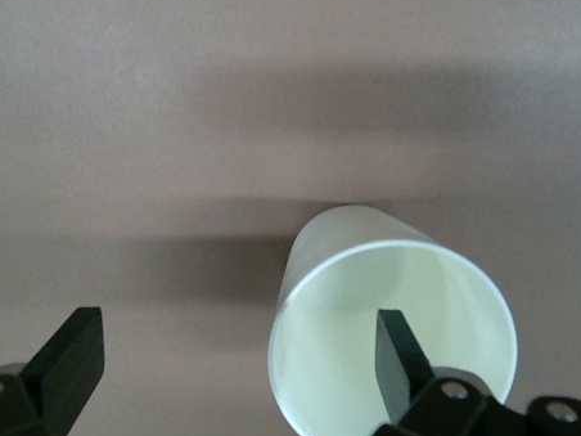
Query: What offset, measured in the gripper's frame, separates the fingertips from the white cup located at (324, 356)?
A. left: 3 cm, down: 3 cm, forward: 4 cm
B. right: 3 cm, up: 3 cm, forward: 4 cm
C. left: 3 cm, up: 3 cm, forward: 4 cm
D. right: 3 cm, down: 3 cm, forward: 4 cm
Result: D. right: 3 cm, down: 3 cm, forward: 4 cm
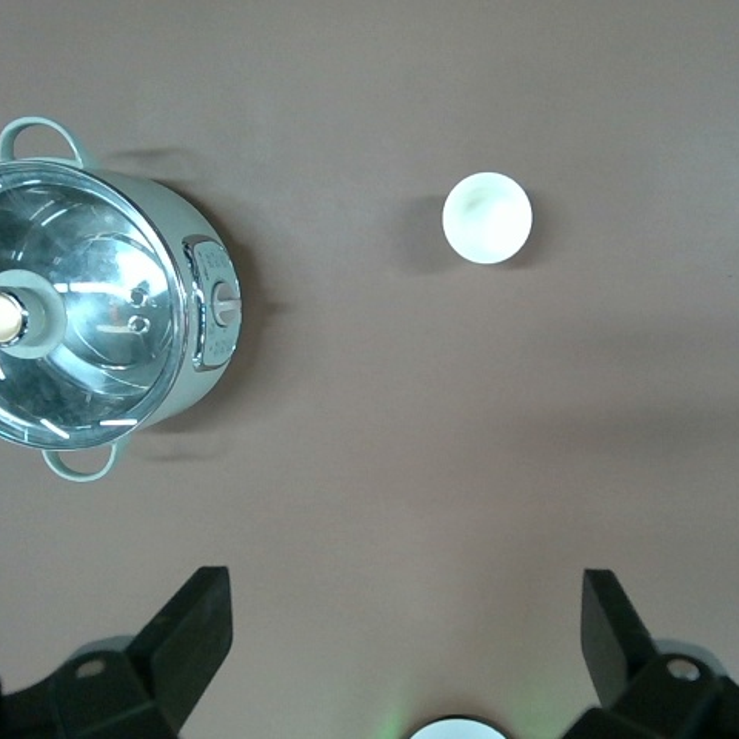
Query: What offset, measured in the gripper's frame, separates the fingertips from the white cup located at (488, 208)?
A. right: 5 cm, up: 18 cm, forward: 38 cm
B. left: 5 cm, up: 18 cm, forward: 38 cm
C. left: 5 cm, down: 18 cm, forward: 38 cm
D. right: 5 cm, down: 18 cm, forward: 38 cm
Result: A. right: 5 cm, up: 18 cm, forward: 38 cm
